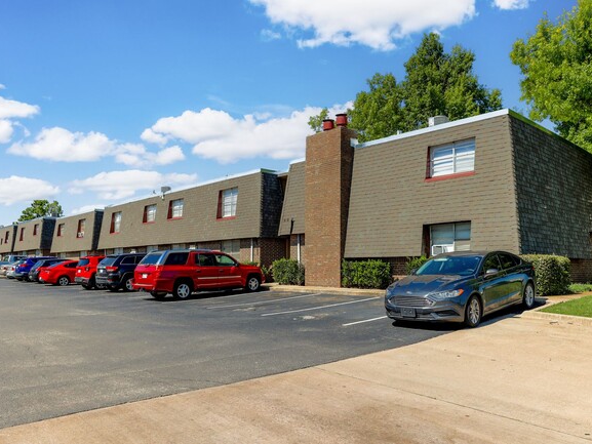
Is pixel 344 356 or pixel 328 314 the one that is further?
pixel 328 314

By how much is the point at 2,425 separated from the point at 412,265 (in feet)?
48.0

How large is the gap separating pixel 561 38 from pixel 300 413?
30616mm

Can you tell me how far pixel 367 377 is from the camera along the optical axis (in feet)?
21.4

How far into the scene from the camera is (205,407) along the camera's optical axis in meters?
5.23

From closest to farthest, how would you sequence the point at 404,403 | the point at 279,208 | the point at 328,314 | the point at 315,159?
the point at 404,403 < the point at 328,314 < the point at 315,159 < the point at 279,208

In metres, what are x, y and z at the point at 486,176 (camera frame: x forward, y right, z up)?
(16.47, 6.50, 1.54)

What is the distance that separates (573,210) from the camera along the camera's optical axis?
18949mm

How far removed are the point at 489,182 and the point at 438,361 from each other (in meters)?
10.5

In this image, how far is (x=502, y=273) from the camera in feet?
36.8

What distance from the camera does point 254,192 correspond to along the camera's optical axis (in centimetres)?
2674

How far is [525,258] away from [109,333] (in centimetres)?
1163

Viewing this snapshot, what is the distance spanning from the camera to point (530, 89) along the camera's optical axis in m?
32.0

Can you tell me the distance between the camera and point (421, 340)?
9044mm

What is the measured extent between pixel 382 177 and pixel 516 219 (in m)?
6.04

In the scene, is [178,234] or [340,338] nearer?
[340,338]

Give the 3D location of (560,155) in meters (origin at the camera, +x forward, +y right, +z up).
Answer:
(19.18, 10.49, 2.64)

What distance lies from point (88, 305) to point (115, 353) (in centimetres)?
961

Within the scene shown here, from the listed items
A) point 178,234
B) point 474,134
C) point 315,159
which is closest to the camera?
point 474,134

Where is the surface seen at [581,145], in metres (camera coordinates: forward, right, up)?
(24.00, 14.14, 3.81)

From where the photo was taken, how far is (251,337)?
9503 mm

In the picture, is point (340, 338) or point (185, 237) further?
point (185, 237)

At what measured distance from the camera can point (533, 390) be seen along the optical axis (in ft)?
19.6
